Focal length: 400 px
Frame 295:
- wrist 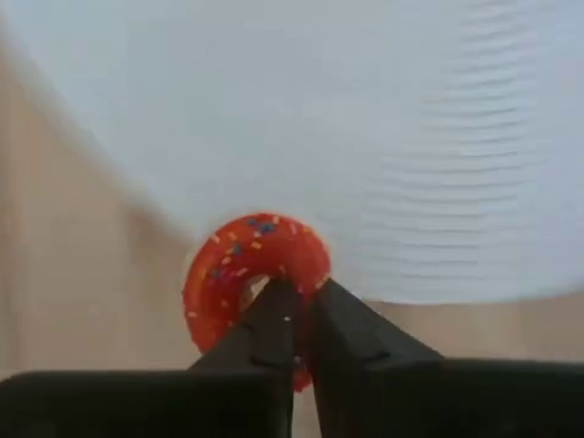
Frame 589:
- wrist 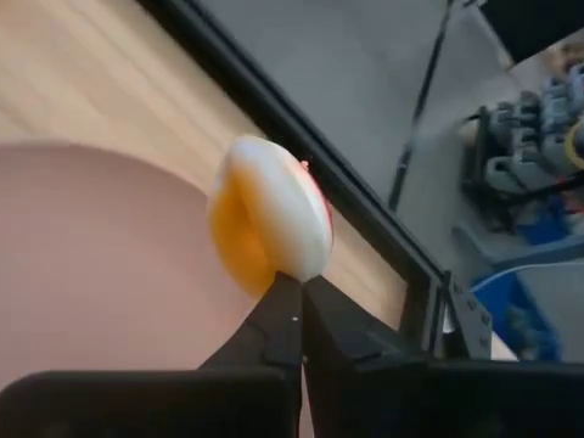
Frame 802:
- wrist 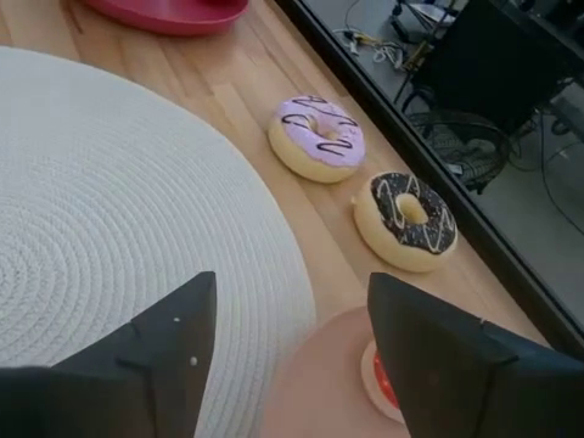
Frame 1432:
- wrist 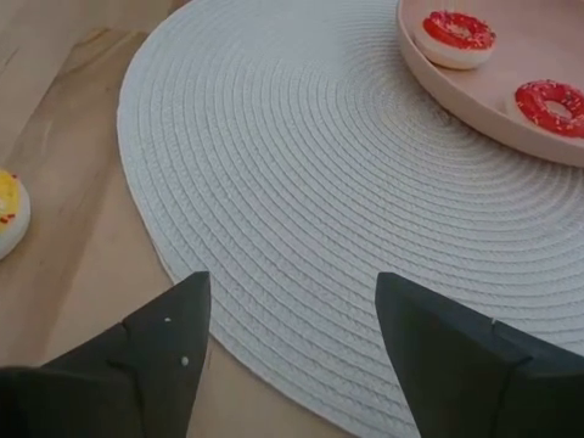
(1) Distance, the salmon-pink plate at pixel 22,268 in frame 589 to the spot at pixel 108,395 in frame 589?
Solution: 5.0 inches
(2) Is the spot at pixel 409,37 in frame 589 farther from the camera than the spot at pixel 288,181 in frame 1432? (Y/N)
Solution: Y
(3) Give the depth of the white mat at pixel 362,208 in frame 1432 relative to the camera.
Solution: 7.4 inches
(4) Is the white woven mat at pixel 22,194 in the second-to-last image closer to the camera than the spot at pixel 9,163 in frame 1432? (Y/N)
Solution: N
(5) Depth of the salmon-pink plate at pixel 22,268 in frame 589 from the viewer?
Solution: 5.3 inches
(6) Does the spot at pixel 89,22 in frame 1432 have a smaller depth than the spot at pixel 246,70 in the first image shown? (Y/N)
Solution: N
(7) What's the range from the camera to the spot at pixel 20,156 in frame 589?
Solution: 5.7 inches
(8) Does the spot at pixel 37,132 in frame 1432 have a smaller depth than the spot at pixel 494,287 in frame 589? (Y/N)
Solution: Y
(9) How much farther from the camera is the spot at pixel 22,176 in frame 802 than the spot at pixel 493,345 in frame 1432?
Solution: 5.9 inches
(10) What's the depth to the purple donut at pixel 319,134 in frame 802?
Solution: 12.9 inches
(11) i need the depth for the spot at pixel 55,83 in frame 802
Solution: 10.5 inches
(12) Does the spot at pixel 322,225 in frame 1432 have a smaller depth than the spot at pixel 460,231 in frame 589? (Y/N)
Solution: Y
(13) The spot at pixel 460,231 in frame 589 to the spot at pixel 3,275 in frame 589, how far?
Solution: 98.0 inches
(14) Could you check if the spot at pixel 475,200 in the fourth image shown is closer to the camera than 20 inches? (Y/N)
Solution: Y
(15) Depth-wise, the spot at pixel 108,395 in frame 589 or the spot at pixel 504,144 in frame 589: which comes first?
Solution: The spot at pixel 108,395 in frame 589
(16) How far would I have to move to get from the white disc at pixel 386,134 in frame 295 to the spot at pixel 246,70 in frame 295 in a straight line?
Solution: 2.2 inches
